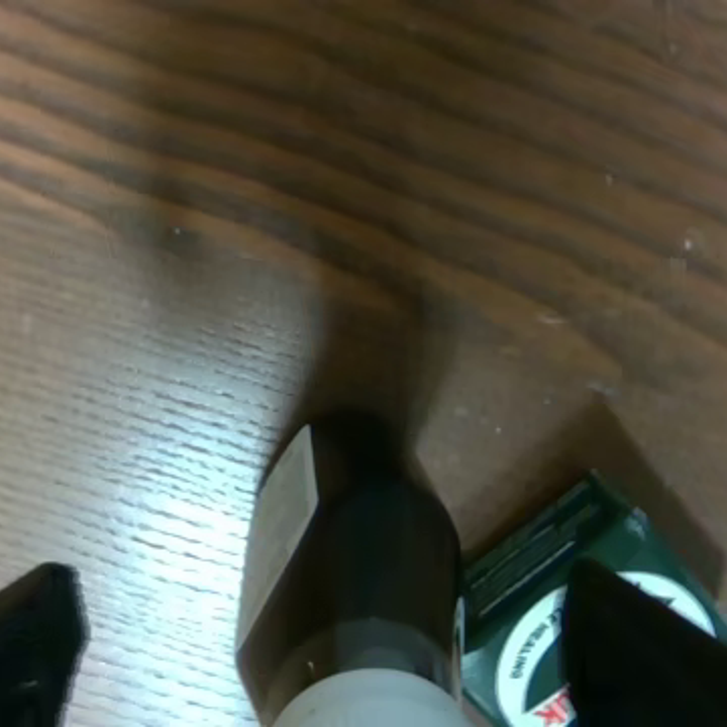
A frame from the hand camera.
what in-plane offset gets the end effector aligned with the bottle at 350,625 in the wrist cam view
Right 0.3in; down 0.0in.
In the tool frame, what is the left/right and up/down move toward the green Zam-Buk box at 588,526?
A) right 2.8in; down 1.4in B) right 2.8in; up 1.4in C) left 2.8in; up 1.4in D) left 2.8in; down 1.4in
A) right 2.8in; down 1.4in
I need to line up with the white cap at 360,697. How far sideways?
Right 0.3in.
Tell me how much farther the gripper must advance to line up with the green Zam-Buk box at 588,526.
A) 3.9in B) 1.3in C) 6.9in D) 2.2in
D) 2.2in
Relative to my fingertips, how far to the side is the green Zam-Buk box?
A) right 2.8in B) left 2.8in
A) right 2.8in
